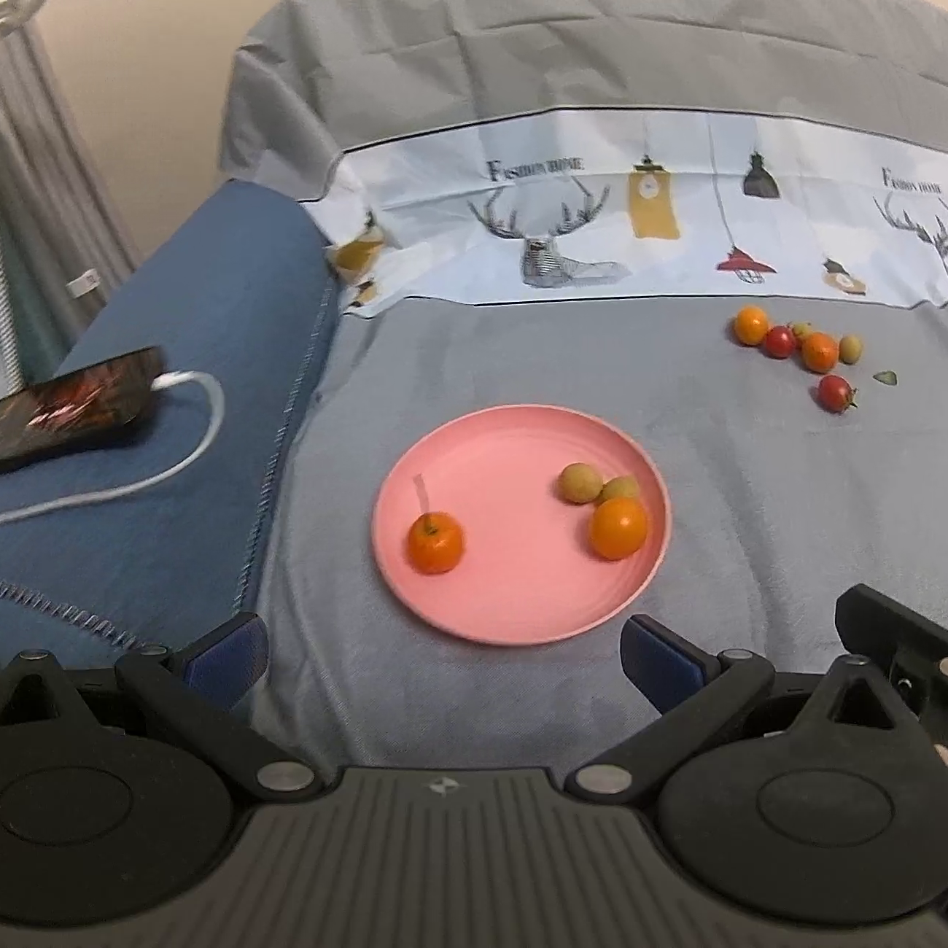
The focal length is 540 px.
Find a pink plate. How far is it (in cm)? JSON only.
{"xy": [506, 612], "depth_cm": 33.4}
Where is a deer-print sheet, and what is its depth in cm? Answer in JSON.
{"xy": [608, 217], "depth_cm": 61.6}
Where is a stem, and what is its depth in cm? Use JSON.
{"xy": [424, 496], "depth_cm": 39.7}
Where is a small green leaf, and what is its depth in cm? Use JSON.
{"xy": [888, 377], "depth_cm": 40.3}
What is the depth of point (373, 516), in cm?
39.0
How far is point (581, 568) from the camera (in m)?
0.346
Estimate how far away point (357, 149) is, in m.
0.573
